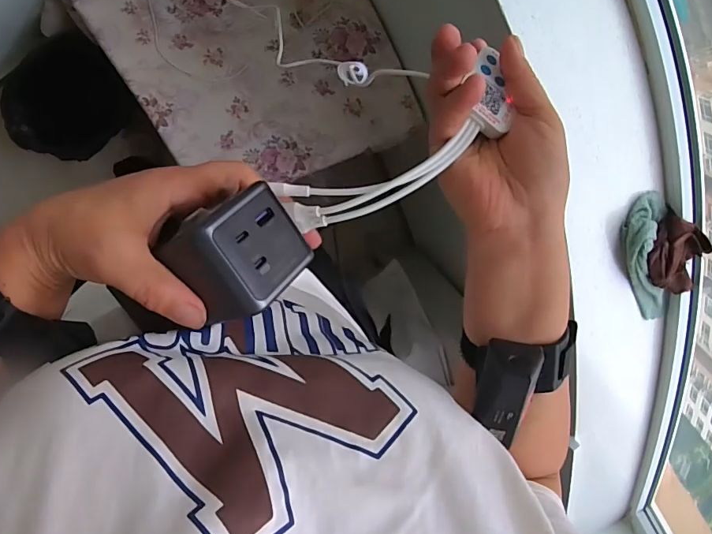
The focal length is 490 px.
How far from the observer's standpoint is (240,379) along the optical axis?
211mm

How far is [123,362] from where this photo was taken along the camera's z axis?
202 mm

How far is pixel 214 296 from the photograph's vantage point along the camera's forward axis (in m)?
0.233

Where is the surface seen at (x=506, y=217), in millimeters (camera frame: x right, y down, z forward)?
(85, -29, 259)

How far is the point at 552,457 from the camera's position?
1.032 feet

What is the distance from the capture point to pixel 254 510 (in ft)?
0.533

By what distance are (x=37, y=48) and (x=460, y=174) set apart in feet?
2.833

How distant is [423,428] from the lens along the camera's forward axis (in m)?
0.221

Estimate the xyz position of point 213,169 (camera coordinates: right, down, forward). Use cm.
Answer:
(-7.1, -5.2, 24.2)

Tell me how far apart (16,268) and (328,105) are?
1.934ft

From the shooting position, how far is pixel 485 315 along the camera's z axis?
28.0 centimetres

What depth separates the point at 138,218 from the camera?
22.1 cm

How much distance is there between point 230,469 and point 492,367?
152mm

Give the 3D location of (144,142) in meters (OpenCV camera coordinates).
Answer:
(-0.462, -0.301, 1.012)

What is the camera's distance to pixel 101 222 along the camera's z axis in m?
0.213

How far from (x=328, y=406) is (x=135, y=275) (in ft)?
0.359
